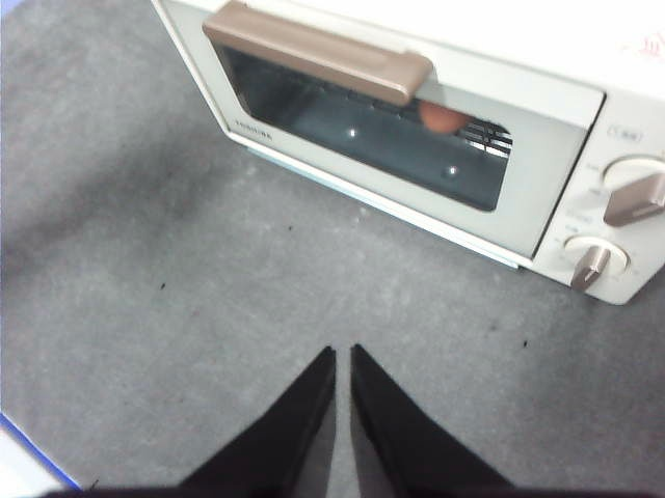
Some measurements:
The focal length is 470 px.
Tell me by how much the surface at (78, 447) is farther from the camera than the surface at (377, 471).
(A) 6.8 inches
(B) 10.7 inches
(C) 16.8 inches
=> B
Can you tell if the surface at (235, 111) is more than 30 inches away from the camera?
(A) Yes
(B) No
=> B
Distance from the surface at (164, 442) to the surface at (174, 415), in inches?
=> 0.8 inches
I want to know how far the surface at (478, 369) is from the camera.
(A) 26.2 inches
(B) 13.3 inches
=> B
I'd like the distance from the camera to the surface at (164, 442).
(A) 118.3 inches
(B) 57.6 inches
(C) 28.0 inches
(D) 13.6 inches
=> D
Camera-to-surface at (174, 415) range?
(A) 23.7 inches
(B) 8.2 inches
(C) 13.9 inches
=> C
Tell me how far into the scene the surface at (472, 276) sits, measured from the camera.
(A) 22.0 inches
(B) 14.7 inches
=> B
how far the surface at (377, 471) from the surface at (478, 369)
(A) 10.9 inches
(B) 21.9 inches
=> A
